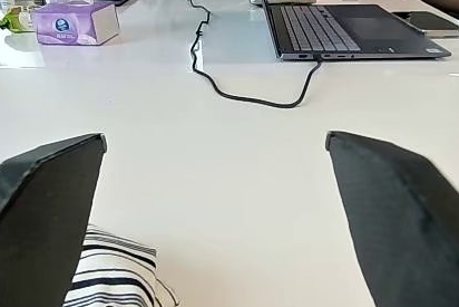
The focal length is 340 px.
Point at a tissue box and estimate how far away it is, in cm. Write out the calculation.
Pixel: (61, 22)
Edges: (76, 4), (77, 44)
Span in pixels = √((77 − 76)² + (44 − 4)²) = 40 px
True span ≈ 7.2 cm
Distance = focal length × true span ÷ span in pixels = 340 × 7.2 ÷ 40 = 61.2 cm
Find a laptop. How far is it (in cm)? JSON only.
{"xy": [357, 30], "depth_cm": 63.8}
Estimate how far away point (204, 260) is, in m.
0.232
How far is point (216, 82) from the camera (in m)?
0.479
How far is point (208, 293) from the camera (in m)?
0.211
